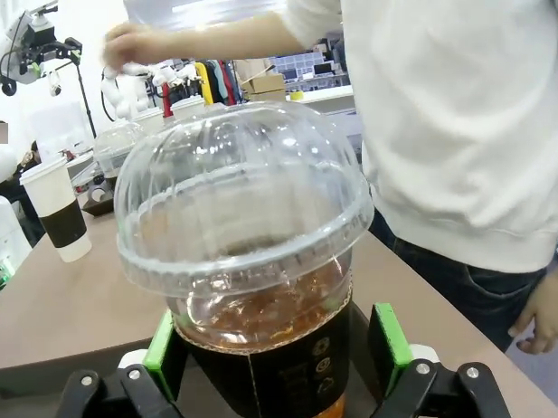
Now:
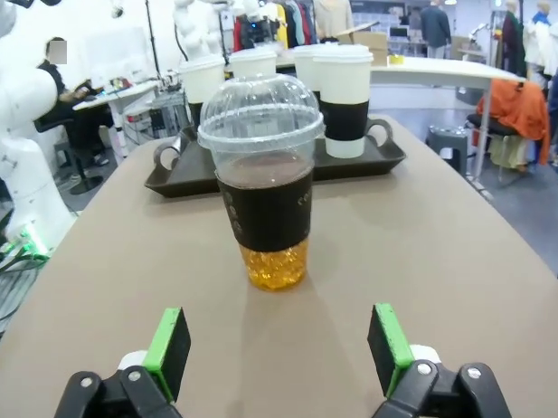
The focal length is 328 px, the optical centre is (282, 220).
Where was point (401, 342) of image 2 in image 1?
on the gripper
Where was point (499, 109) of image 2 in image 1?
hidden
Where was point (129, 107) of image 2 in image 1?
[76, 178]
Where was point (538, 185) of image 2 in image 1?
hidden
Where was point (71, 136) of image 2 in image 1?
[27, 210]
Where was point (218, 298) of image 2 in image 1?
[116, 249]
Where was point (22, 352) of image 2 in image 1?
[7, 300]
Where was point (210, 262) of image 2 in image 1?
[115, 237]
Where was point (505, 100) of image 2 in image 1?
hidden
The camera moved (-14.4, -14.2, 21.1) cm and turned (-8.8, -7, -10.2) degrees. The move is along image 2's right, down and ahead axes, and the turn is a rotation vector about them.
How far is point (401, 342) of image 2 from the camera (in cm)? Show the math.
Match in image 1: it moves with the camera, so can't triangulate
Depth by eye ≈ 10.4 cm
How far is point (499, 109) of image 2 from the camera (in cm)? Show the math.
Match in image 1: hidden, so can't triangulate
Depth by eye ≈ 208.5 cm
